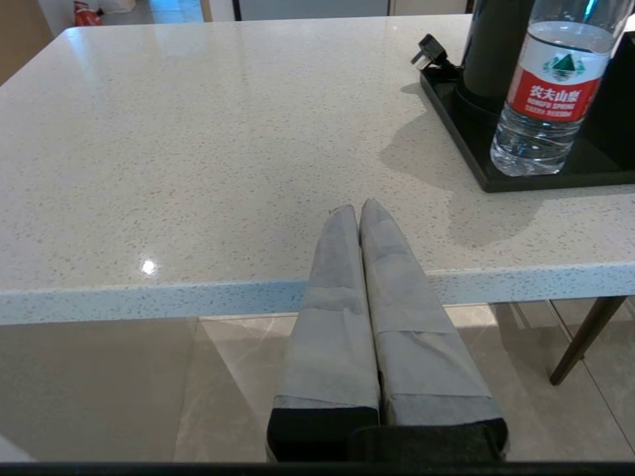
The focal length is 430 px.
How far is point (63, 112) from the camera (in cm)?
46.3
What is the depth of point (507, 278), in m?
0.299
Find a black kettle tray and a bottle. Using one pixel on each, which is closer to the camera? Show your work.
Black kettle tray: pixel (595, 169), depth ≈ 37.9 cm
Bottle: pixel (574, 30), depth ≈ 28.2 cm
Comparison: 28.2 < 37.9
Closer: bottle
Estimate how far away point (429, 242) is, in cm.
32.1
